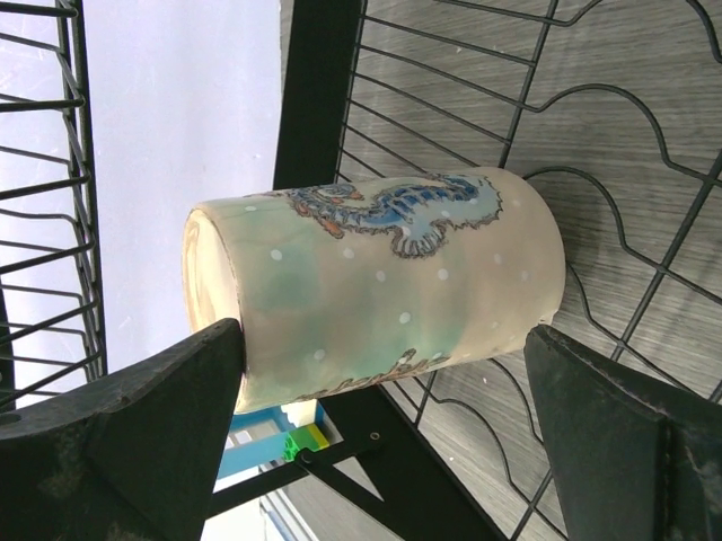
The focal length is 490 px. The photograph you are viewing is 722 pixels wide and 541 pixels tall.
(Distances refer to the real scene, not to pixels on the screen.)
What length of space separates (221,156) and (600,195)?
0.446m

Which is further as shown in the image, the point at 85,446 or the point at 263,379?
the point at 263,379

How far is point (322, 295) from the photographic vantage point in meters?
0.152

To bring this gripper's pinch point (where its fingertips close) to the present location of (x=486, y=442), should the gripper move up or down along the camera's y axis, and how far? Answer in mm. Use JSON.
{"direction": "down", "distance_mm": 76}

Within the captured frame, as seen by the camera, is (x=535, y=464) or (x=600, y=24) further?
(x=535, y=464)

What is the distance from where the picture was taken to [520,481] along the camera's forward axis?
0.816 feet

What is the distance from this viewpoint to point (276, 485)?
0.852 feet

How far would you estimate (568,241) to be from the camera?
21.1 cm

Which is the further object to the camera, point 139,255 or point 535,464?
point 139,255

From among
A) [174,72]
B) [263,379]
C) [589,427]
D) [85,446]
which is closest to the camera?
[85,446]

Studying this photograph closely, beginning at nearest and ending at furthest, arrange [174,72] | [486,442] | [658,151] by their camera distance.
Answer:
1. [658,151]
2. [486,442]
3. [174,72]

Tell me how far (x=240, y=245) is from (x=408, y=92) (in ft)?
0.604

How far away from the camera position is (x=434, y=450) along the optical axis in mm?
305

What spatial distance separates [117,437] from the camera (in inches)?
3.29

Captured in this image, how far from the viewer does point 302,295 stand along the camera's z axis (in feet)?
0.491

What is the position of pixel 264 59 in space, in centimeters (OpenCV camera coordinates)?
(-10.6, -23.3, 54.7)

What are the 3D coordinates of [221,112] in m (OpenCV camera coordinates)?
(-0.150, -0.171, 0.539)

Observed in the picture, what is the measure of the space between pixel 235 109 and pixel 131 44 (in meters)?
0.112

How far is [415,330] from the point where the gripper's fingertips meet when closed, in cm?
2.3

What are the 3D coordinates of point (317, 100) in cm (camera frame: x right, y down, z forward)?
(-2.9, -11.4, 33.2)

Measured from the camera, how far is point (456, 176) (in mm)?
203

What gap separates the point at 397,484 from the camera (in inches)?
10.88

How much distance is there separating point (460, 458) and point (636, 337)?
13.9 cm

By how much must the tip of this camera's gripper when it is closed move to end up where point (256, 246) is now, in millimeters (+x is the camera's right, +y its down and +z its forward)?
(-38, -27, 0)

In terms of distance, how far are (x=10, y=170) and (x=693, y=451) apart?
54.4cm

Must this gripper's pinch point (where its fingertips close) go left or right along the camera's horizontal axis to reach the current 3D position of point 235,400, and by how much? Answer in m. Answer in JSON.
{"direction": "left", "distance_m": 0.044}

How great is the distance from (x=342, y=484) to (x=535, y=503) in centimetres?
10.1
